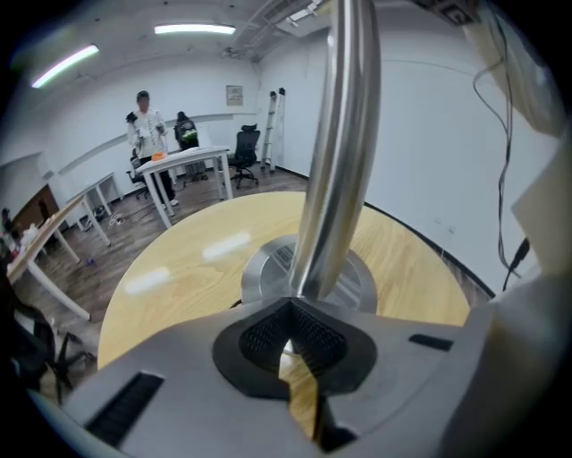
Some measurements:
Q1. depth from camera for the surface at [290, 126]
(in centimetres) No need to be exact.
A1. Approximately 252 cm.

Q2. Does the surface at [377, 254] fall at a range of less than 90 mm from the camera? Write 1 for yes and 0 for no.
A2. 0

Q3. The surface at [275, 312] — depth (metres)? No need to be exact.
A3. 0.09 m or so.

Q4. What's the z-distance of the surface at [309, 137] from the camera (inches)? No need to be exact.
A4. The surface at [309, 137] sits about 91 in away.

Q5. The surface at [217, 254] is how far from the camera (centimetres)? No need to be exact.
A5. The camera is 21 cm from the surface at [217, 254].

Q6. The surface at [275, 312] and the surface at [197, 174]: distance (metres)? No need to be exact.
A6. It comes to 3.61 m.

